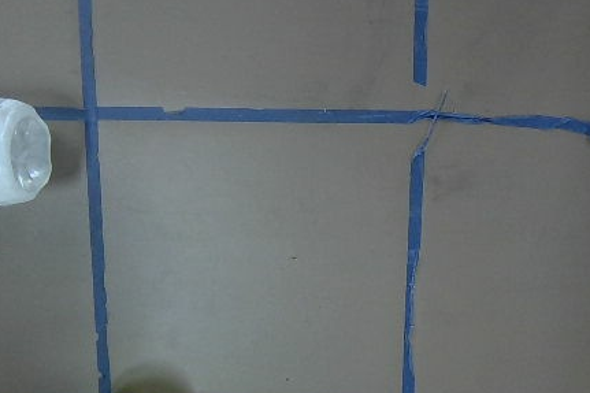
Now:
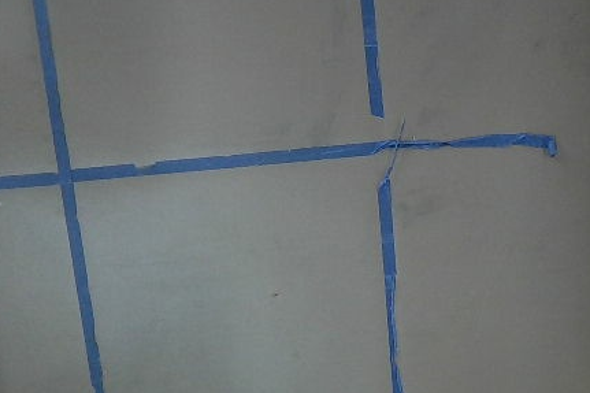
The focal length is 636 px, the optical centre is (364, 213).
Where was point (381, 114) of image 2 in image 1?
[423, 82]
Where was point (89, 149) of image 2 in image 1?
[117, 87]
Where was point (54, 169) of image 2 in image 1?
[78, 103]
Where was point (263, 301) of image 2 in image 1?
[280, 264]
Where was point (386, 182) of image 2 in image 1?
[421, 154]
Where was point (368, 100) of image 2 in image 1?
[412, 66]
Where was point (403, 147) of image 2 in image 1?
[442, 118]
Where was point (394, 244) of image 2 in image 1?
[422, 218]
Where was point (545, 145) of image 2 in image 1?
[589, 132]
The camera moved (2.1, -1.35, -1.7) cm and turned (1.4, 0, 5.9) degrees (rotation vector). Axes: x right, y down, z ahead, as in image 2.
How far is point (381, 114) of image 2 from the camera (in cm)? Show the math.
Match in image 1: (423, 82)
Lens distortion: small
Without the rotation = (423, 82) rotated by (-1.4, 0, -5.9) degrees = (410, 93)
Disparity in x = 410 − 381 = 29 px
Pixels from centre = 410 − 364 = 46 px
Depth = (focal length × move right − pixels from centre × move ahead) / disparity = (636 × 2.1 − 46 × (-1.7)) / 29 = (1335.6 − (-78.2)) / 29 = 1413.8 / 29 = 48.8 cm
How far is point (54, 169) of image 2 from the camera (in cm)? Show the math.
Match in image 1: (78, 103)
Lens distortion: small
Without the rotation = (78, 103) rotated by (-1.4, 0, -5.9) degrees = (70, 149)
Disparity in y = 149 − 169 = -20 px
Pixels from centre = 149 − 213 = -64 px
Depth = (focal length × move down − pixels from centre × move ahead) / disparity = (636 × (-1.35) − (-64) × (-1.7)) / (-20) = (-858.6 − 108.8) / (-20) = -967.4 / (-20) = 48.4 cm
